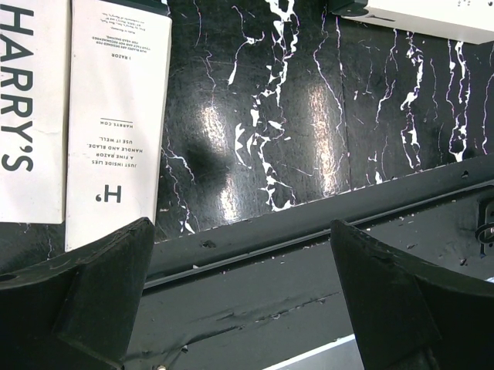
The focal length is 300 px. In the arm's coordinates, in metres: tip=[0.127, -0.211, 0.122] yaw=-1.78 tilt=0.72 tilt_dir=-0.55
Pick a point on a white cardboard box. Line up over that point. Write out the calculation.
White cardboard box: pixel (120, 42)
Where the gripper would land: (207, 185)
Offset right in the image ≈ -0.060 m
Offset up in the image ≈ 0.099 m
Image right, in the arm's axes = (cos(yaw), sin(yaw)) = (cos(-1.78), sin(-1.78)) = (-0.208, -0.978)
Image up, in the arm's axes = (-sin(yaw), cos(yaw)) = (0.978, -0.208)
Move = offset right * image right + offset up * image up = -0.060 * (-0.208, -0.978) + 0.099 * (0.978, -0.208) = (0.109, 0.038) m
New position = tip + move = (0.127, -0.211) + (0.109, 0.038) = (0.236, -0.173) m
Distance to move = sqrt(0.109^2 + 0.038^2) = 0.115 m
Lined up already (within 0.02 m)? 0.115 >= 0.02, so no
